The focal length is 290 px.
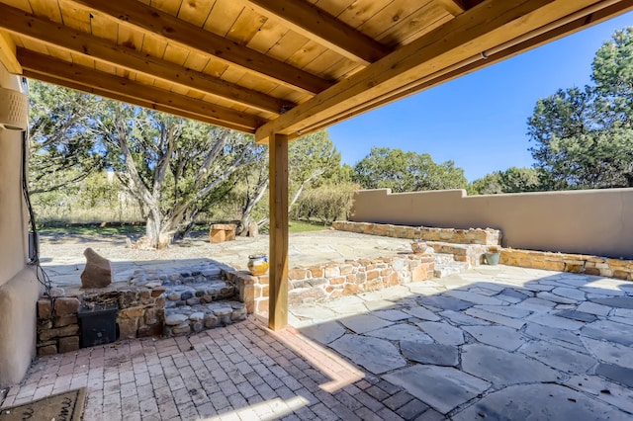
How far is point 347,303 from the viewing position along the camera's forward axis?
4.71m

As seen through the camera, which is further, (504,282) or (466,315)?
(504,282)

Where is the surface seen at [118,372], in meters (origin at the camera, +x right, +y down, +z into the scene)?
(-1.82, 1.48, 2.69)

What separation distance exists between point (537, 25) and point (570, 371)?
10.2 ft

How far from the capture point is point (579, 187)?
12.9 meters

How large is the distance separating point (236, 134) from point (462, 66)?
24.6ft

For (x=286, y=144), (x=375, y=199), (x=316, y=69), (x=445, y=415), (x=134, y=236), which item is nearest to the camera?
(x=445, y=415)

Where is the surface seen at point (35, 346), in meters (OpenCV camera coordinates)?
(-2.79, 1.35, 2.91)

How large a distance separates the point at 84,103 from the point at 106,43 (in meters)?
6.22

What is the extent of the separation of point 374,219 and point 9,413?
11200 millimetres

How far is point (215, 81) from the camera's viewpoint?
2793 millimetres

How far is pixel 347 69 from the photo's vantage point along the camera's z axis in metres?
2.55

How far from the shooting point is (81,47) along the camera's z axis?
2107 millimetres

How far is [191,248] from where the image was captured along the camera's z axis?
7.37 m

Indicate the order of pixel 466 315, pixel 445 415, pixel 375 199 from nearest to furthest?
pixel 445 415 < pixel 466 315 < pixel 375 199

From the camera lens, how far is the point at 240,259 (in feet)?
19.5

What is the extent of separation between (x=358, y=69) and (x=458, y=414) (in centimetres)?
283

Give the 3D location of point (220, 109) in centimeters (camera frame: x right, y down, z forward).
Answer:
(-112, -117, 340)

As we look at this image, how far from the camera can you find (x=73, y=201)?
10602 mm

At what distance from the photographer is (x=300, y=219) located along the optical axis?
605 inches

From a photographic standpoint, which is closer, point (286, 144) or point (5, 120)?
point (5, 120)

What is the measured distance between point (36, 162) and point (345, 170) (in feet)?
48.1

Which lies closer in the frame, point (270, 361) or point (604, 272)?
point (270, 361)
